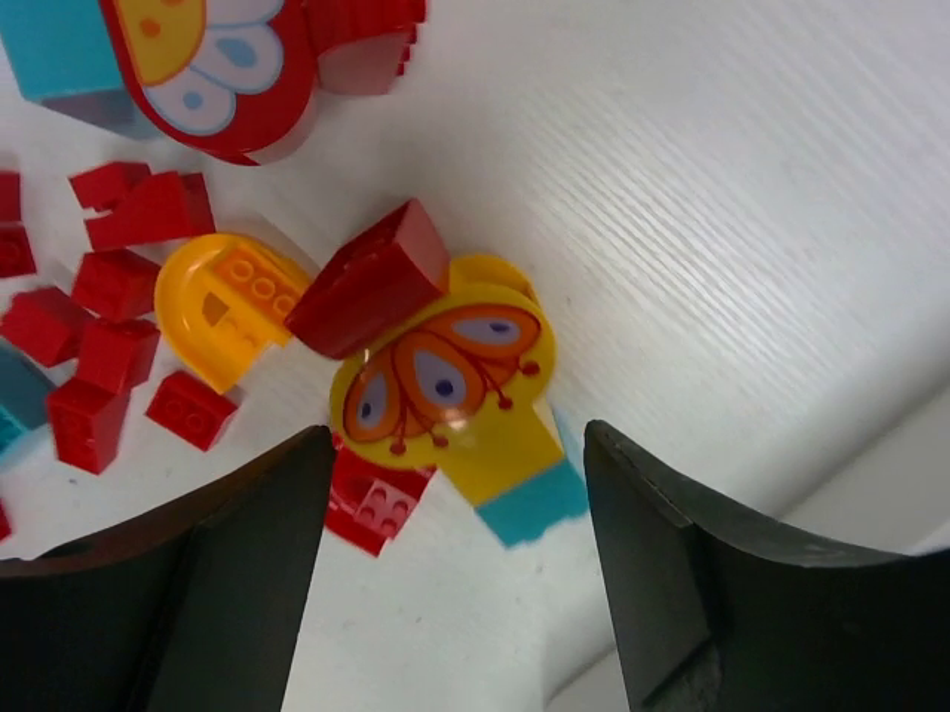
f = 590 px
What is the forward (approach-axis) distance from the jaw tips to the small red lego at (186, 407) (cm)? I'd say 3.1cm.
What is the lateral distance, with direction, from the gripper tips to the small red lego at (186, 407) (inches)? About 3.6in left, I think.
